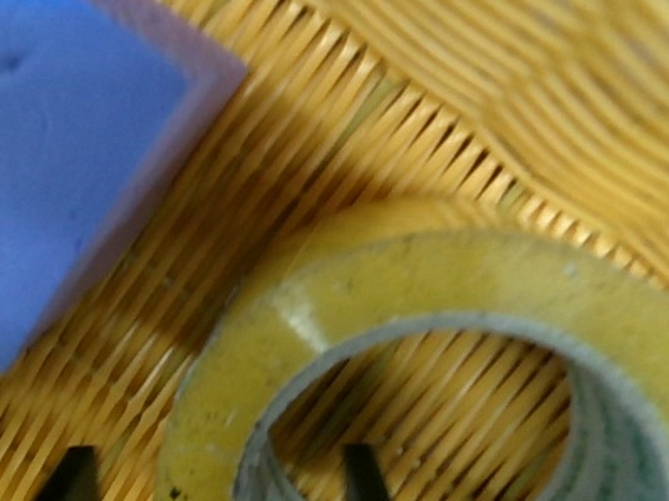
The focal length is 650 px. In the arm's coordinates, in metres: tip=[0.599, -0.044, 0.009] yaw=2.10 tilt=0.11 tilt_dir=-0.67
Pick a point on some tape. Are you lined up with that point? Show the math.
Tape: at (659, 488)
Spot straight below the gripper: (221, 471)
Error right in the picture ≈ 0.085 m
Error up in the picture ≈ 0.022 m (as if seen from straight overhead; perspective puts the point's pixel below the landing spot)
Picture right, in the arm's axes = (cos(yaw), sin(yaw)) = (cos(2.10), sin(2.10)) = (-0.505, 0.863)
Picture up, in the arm's axes = (-sin(yaw), cos(yaw)) = (-0.863, -0.505)
Move = error right × picture right + error up × picture up = 0.085 × (-0.505, 0.863) + 0.022 × (-0.863, -0.505) = (-0.062, 0.062) m
New position = tip + move = (0.599, -0.044) + (-0.062, 0.062) = (0.537, 0.018) m
Length of the move = √((-0.062)² + 0.062²) = 0.088 m
Lined up (within 0.02 m)? 0.088 ≥ 0.02, so no
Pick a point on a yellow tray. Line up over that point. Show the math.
Yellow tray: at (448, 30)
Spot straight below the gripper: (221, 471)
Error right in the picture ≈ 0.049 m
Error up in the picture ≈ 0.103 m
Picture right, in the arm's axes = (cos(yaw), sin(yaw)) = (cos(2.10), sin(2.10)) = (-0.505, 0.863)
Picture up, in the arm's axes = (-sin(yaw), cos(yaw)) = (-0.863, -0.505)
Move = error right × picture right + error up × picture up = 0.049 × (-0.505, 0.863) + 0.103 × (-0.863, -0.505) = (-0.114, -0.010) m
New position = tip + move = (0.599, -0.044) + (-0.114, -0.010) = (0.485, -0.054) m
Length of the move = √((-0.114)² + (-0.010)²) = 0.114 m
Lined up before moving (within 0.02 m)? 0.114 ≥ 0.02, so no
